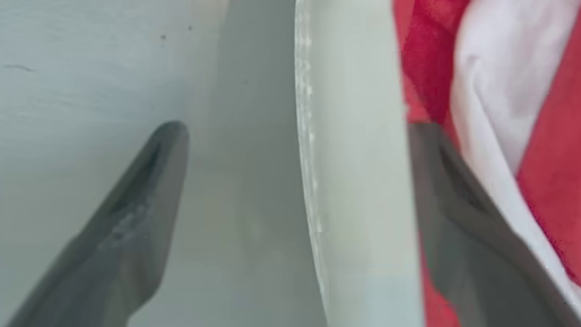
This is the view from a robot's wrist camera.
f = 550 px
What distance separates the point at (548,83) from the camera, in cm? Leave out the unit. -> 13.3
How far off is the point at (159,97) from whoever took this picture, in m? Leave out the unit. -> 0.197
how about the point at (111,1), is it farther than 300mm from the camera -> nope
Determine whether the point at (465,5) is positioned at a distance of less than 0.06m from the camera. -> nope
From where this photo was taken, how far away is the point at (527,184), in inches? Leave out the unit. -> 5.1
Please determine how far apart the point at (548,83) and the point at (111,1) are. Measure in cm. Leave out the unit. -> 14.7
